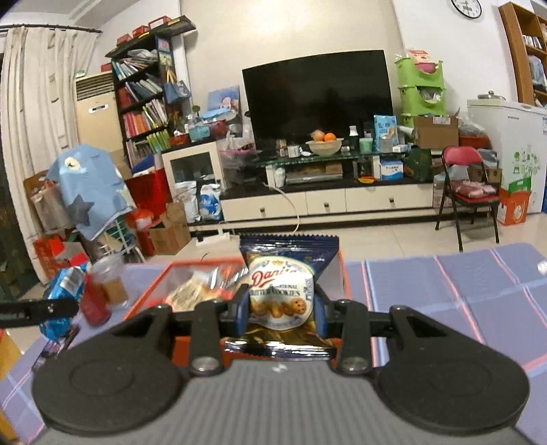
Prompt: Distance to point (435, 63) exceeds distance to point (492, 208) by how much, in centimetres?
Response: Around 21 centimeters.

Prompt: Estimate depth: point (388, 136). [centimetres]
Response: Around 141 centimeters.

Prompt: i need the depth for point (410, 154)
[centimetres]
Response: Around 135 centimeters.

